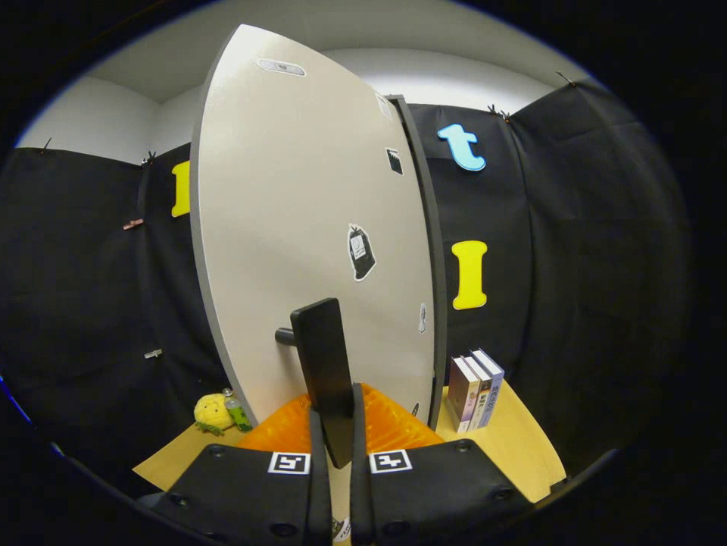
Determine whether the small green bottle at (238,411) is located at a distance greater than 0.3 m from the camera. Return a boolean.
True
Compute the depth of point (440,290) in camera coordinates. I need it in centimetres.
Around 36.4 cm.
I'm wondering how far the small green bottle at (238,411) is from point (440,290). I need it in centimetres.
Around 64.6 cm.
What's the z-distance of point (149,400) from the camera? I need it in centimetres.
Around 61.9 cm.
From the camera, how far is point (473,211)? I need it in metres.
Around 0.842 m.
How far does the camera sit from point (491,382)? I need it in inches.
Around 17.8 in.
